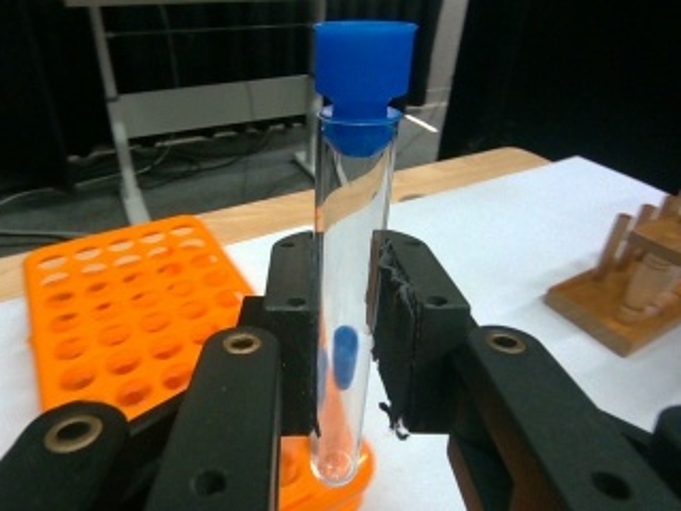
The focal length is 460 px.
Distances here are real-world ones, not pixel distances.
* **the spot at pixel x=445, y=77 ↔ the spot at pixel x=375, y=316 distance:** 115.7 inches
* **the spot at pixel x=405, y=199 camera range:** 21.5 inches
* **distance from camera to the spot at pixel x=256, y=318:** 3.4 inches
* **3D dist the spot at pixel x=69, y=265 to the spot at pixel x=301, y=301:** 10.7 inches
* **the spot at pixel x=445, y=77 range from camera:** 108.8 inches
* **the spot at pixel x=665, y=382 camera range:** 12.4 inches
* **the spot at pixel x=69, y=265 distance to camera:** 11.5 inches
